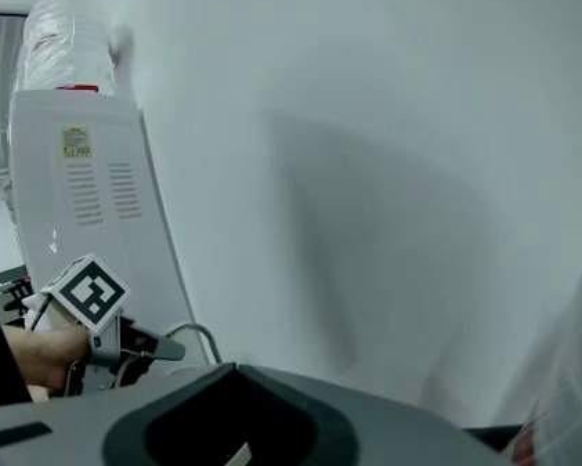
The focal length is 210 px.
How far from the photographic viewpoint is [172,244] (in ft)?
1.316

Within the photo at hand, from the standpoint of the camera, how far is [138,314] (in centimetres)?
30.9

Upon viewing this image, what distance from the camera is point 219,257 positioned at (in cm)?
35.1

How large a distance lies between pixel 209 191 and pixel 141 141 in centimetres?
22.9

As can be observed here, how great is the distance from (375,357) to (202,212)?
361mm

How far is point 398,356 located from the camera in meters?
0.249

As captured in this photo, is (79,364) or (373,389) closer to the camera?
(79,364)

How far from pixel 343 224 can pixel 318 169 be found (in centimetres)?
7.3

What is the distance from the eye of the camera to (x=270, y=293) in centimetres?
31.9

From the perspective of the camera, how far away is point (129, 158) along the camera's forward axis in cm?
34.3

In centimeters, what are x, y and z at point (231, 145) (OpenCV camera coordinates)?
(-8.5, -13.3, 30.0)

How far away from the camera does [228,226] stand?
0.329m

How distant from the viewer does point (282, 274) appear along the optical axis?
30.4cm

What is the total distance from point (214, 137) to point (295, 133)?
0.135 m

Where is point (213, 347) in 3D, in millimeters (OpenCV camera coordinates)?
(-169, 260, 404)

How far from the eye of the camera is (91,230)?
0.857 feet

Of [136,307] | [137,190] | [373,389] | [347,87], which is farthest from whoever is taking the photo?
[137,190]

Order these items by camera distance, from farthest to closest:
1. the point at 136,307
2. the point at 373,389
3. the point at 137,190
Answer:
1. the point at 137,190
2. the point at 136,307
3. the point at 373,389

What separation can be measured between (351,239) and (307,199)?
0.073m

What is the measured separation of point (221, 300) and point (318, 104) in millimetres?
353

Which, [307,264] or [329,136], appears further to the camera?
[307,264]

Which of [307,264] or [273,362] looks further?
[273,362]

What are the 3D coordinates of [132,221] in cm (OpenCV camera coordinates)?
(-30.3, -3.1, 33.4)
